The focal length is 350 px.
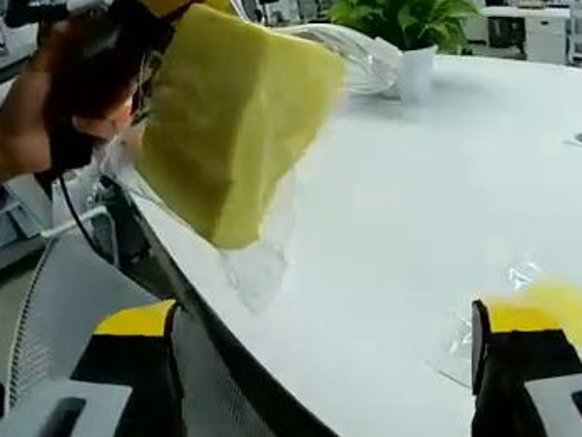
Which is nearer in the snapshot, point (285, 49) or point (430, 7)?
point (285, 49)

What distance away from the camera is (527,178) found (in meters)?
0.419

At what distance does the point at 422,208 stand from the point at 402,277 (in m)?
0.125

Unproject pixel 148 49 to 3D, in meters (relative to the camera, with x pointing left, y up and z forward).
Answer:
(0.078, 0.084, 0.159)

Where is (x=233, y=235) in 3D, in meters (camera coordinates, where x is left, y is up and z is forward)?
(0.022, -0.007, 0.132)

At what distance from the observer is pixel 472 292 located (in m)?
0.306

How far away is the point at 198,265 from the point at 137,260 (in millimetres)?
911

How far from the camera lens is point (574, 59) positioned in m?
1.985

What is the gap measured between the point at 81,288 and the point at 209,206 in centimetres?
19.6

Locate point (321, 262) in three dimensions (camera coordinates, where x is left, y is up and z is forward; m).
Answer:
(-0.035, -0.050, 0.403)

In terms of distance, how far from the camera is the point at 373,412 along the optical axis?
24.0 centimetres

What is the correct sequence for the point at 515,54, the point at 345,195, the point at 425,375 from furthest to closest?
1. the point at 515,54
2. the point at 345,195
3. the point at 425,375

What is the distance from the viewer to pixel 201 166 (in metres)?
0.123

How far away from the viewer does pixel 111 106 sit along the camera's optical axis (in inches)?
7.51

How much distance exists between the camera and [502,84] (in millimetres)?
749

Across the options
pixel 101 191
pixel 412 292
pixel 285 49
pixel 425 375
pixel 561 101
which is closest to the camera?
pixel 285 49

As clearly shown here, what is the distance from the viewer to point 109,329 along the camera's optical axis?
3.71 inches

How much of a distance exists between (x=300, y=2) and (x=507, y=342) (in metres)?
5.867

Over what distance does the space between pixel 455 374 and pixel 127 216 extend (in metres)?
1.127

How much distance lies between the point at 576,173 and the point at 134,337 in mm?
552

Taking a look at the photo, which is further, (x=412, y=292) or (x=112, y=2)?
(x=412, y=292)

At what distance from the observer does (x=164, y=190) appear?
13.6 cm

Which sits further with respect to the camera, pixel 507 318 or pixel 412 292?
pixel 412 292
